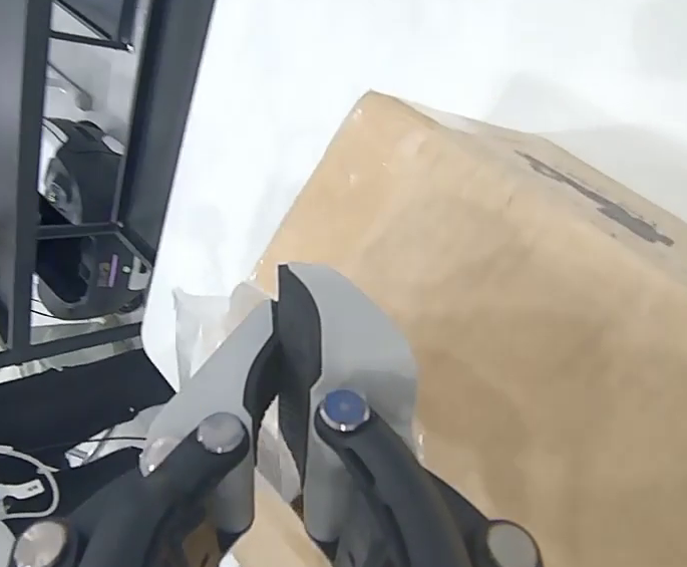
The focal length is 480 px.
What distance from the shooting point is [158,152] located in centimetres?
96.4

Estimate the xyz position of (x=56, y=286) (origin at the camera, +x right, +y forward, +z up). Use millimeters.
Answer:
(-931, 1453, -36)

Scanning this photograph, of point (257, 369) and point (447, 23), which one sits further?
point (447, 23)

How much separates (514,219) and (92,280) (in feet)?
5.084

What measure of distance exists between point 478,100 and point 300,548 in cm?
26.8

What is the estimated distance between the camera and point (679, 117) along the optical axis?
25.1cm

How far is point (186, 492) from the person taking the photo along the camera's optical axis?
7.2cm

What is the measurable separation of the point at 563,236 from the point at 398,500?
3.63 inches

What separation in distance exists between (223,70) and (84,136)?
1256 mm

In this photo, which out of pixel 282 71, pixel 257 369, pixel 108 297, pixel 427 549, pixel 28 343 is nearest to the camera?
pixel 427 549

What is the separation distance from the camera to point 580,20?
27.0 cm

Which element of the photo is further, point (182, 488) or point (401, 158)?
point (401, 158)

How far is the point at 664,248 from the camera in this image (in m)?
0.155

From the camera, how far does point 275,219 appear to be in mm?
441

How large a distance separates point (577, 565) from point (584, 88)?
0.238 metres

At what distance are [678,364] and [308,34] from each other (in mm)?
356

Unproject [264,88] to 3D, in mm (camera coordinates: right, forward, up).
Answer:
(-76, 424, 164)

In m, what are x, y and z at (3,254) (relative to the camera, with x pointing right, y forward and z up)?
(-0.466, 0.607, 0.030)

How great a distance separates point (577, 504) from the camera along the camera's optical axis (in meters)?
0.133

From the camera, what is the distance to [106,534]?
65 mm

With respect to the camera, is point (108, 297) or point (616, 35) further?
point (108, 297)

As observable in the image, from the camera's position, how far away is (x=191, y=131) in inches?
19.43

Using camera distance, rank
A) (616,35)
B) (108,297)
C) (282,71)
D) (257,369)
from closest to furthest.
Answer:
(257,369)
(616,35)
(282,71)
(108,297)
